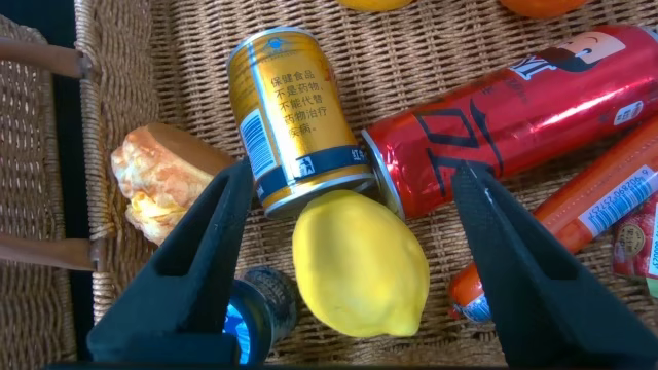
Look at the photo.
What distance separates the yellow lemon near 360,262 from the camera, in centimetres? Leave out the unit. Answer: 14.4
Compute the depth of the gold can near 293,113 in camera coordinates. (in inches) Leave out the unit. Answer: 6.9
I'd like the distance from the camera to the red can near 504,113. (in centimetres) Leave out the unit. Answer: 17.0
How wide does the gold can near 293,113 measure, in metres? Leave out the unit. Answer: 0.057
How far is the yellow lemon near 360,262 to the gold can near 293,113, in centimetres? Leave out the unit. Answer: 8.4
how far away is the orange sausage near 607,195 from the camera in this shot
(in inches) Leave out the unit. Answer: 6.7
